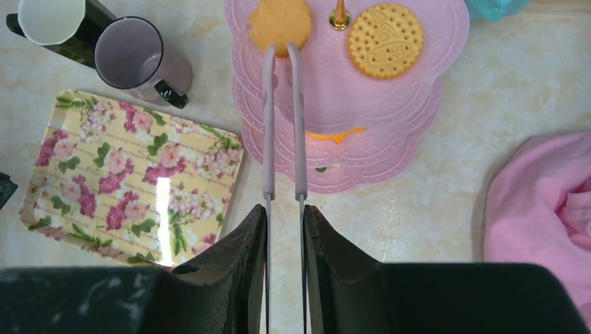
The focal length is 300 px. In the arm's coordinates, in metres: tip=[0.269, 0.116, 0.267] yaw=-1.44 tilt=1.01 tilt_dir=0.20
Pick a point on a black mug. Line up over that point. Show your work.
Black mug: at (62, 24)
Spot straight below the gripper: (313, 210)
Gap right in the picture ~ -0.273 m
Gap up in the picture ~ 0.204 m
Picture right, in the arm's axes = (cos(yaw), sin(yaw)) = (cos(-1.44), sin(-1.44)) = (0.130, -0.991)
Picture up, in the arm's axes = (-sin(yaw), cos(yaw)) = (0.991, 0.130)
Move = gap right * picture right + gap up * picture up = -0.273 * (0.130, -0.991) + 0.204 * (0.991, 0.130) = (0.167, 0.297) m
New position = tip + move = (0.269, 0.116) + (0.167, 0.297) = (0.436, 0.413) m
Distance to move = sqrt(0.167**2 + 0.297**2) = 0.341 m
Already lined up (within 0.02 m)? 0.341 >= 0.02, so no
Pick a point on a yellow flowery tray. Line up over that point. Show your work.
Yellow flowery tray: at (128, 195)
Spot straight below the gripper: (313, 210)
Gap right in the picture ~ -0.262 m
Gap up in the picture ~ 0.020 m
Picture right, in the arm's axes = (cos(yaw), sin(yaw)) = (cos(-1.44), sin(-1.44)) = (0.130, -0.991)
Picture up, in the arm's axes = (-sin(yaw), cos(yaw)) = (0.991, 0.130)
Move = gap right * picture right + gap up * picture up = -0.262 * (0.130, -0.991) + 0.020 * (0.991, 0.130) = (-0.014, 0.262) m
New position = tip + move = (0.269, 0.116) + (-0.014, 0.262) = (0.255, 0.378) m
Distance to move = sqrt((-0.014)**2 + 0.262**2) = 0.262 m
Already lined up (within 0.02 m)? 0.262 >= 0.02, so no
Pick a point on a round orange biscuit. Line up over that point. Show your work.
Round orange biscuit: at (385, 43)
Spot straight below the gripper: (313, 210)
Gap right in the picture ~ 0.057 m
Gap up in the picture ~ 0.103 m
Picture right, in the arm's axes = (cos(yaw), sin(yaw)) = (cos(-1.44), sin(-1.44)) = (0.130, -0.991)
Picture up, in the arm's axes = (-sin(yaw), cos(yaw)) = (0.991, 0.130)
Move = gap right * picture right + gap up * picture up = 0.057 * (0.130, -0.991) + 0.103 * (0.991, 0.130) = (0.109, -0.043) m
New position = tip + move = (0.269, 0.116) + (0.109, -0.043) = (0.378, 0.073) m
Distance to move = sqrt(0.109**2 + (-0.043)**2) = 0.117 m
Already lined up (within 0.02 m)? 0.117 >= 0.02, so no
